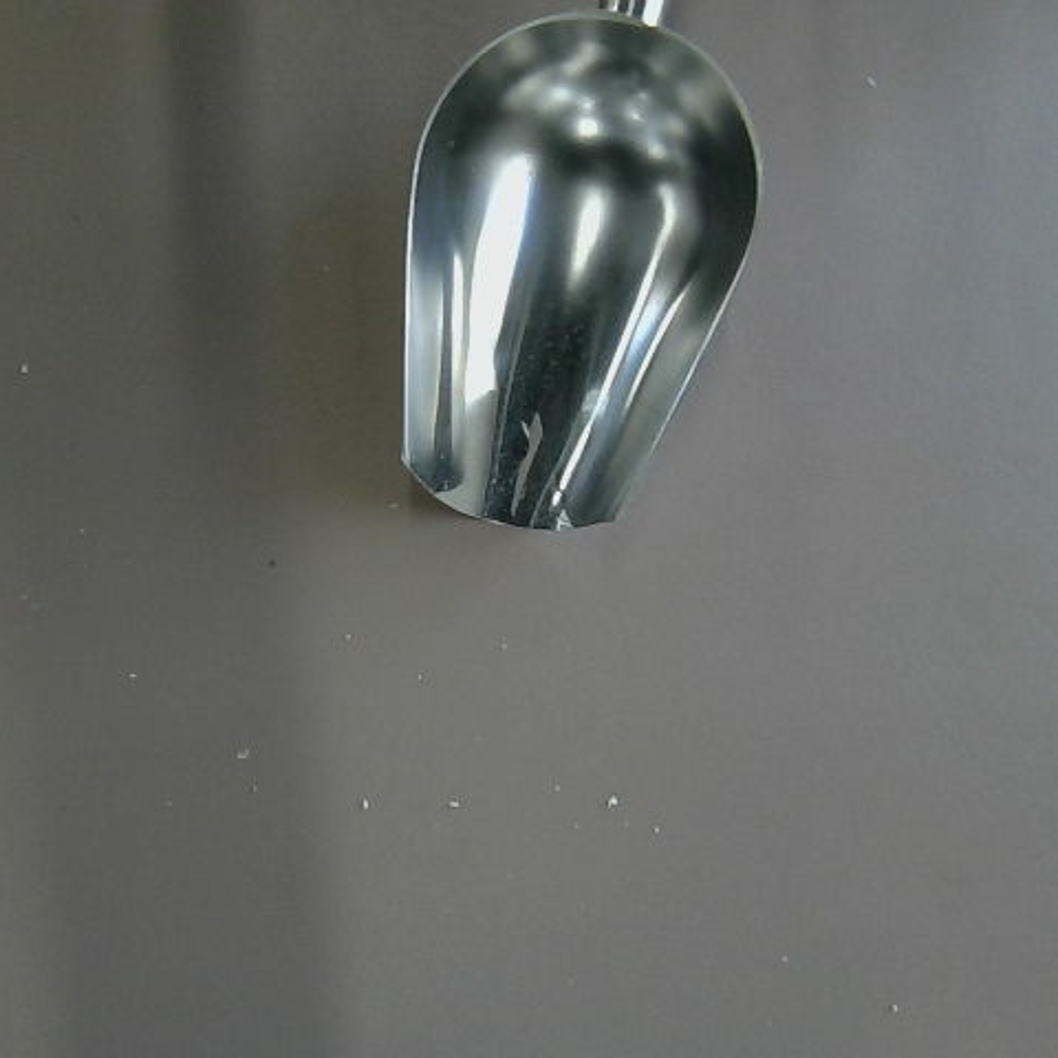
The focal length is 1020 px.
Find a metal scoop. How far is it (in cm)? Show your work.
Location: (574, 287)
Opposite edges: (407, 258), (742, 270)
Span in the image = √((742 - 407)² + (270 - 258)²) = 335 px
Actual span ≈ 9.7 cm
Distance from the camera = focal length × actual span / span in the image = 1020 × 9.7 / 335 = 29.5 cm
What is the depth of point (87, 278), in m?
0.316
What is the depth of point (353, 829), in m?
0.332
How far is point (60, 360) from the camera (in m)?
0.318
